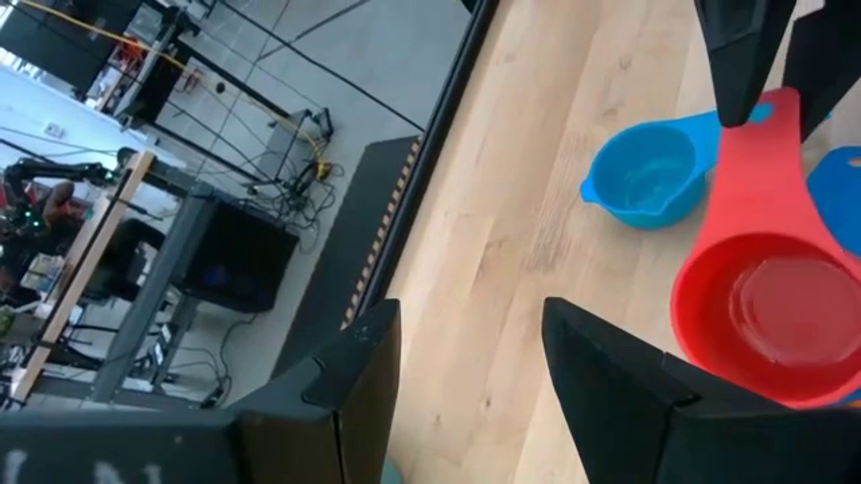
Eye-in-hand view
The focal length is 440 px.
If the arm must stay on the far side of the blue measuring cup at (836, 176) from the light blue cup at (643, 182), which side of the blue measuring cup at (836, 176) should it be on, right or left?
Right.
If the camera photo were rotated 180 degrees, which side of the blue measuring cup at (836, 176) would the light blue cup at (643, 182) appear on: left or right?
Right.
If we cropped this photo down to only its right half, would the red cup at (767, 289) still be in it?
Yes.
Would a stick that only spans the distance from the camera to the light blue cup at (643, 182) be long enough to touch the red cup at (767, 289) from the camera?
Yes.
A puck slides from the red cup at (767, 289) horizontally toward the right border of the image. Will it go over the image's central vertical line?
No.
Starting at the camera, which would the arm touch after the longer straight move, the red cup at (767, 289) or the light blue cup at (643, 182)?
The light blue cup.
